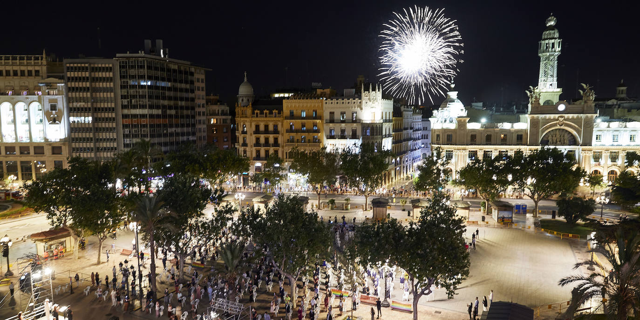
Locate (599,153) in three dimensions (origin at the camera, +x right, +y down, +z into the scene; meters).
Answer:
(49.25, -1.23, 77.44)

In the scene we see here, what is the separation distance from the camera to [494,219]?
56.2 m

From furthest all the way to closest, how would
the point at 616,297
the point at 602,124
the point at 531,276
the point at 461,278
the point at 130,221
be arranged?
the point at 602,124 → the point at 130,221 → the point at 531,276 → the point at 461,278 → the point at 616,297

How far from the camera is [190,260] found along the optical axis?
139 feet

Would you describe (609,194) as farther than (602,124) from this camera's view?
No

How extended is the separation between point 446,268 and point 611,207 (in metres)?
48.3

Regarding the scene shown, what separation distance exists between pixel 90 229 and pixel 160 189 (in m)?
7.34

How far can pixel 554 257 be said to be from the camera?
136 feet

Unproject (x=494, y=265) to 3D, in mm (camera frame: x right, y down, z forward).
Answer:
(15734, 9511, 39562)

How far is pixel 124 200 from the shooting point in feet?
145

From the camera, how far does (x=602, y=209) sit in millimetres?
61250

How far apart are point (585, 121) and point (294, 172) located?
51.7m

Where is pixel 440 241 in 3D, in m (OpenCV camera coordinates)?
(7.76, 5.23, 28.36)

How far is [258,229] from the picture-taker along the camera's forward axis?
108 ft

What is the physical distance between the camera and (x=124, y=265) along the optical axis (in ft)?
131

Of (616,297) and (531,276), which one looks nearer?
(616,297)

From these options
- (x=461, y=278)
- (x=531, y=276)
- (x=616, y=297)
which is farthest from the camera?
(x=531, y=276)

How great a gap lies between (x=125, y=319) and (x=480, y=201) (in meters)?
54.7

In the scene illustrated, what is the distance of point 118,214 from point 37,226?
1883 centimetres

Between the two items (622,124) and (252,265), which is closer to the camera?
(252,265)

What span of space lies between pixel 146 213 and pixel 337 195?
4396 cm

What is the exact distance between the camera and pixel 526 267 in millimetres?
38906

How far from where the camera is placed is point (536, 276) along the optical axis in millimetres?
36750
